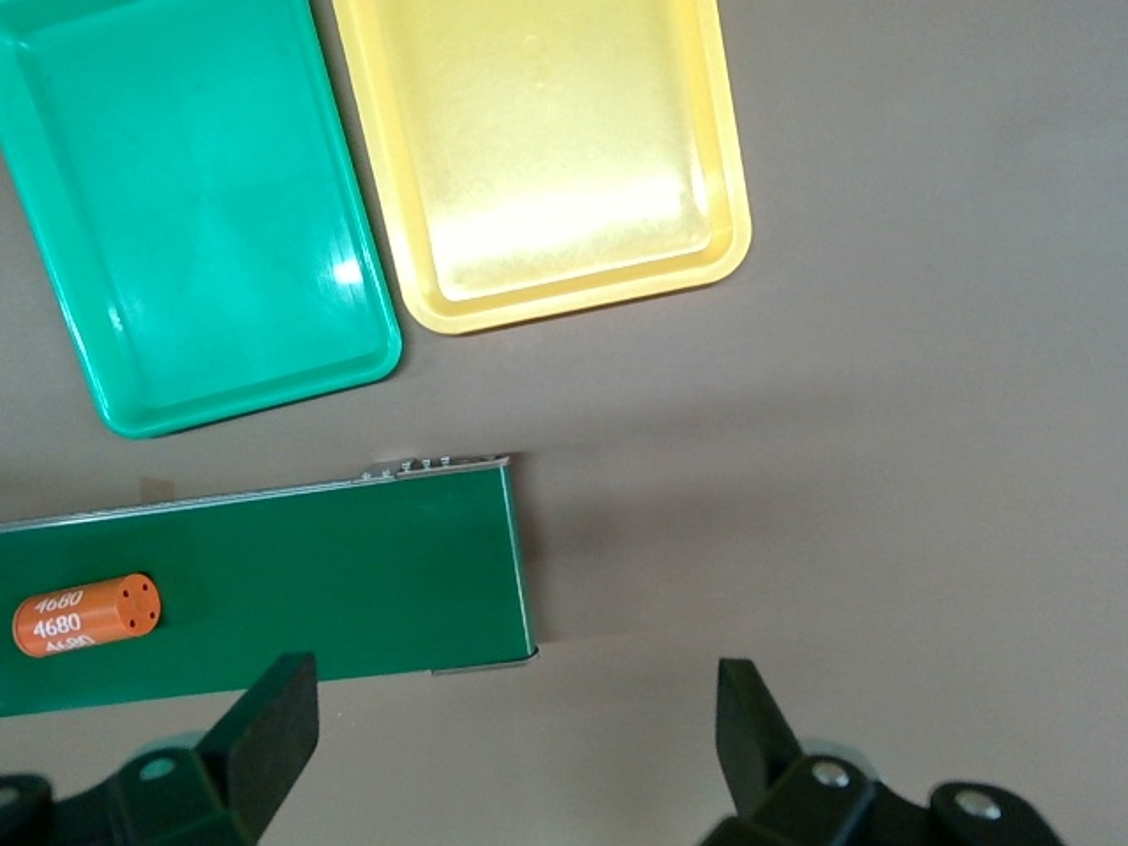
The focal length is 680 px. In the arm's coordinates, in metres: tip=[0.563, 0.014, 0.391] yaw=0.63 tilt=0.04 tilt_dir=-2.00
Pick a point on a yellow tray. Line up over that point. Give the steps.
Yellow tray: pixel (554, 148)
Spot straight below the gripper: (567, 433)
Error right in the image ≈ -0.007 m
Error up in the image ≈ 0.220 m
Image right, in the arm's axes = (cos(yaw), sin(yaw)) = (cos(0.63), sin(0.63)) = (0.808, 0.589)
Image up, in the arm's axes = (-sin(yaw), cos(yaw)) = (-0.589, 0.808)
Move = error right × image right + error up × image up = -0.007 × (0.808, 0.589) + 0.220 × (-0.589, 0.808) = (-0.135, 0.174) m
Goal = tip + move = (0.563, 0.014) + (-0.135, 0.174) = (0.428, 0.188) m
Distance to move = √((-0.135)² + 0.174²) = 0.220 m
Lined up already (within 0.02 m)? 0.220 ≥ 0.02, so no
